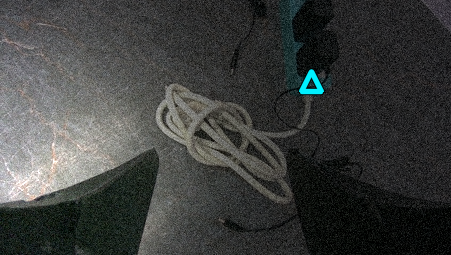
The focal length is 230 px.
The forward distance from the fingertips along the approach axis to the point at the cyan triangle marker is 15.0 centimetres.
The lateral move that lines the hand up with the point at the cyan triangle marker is 11.2 centimetres right.
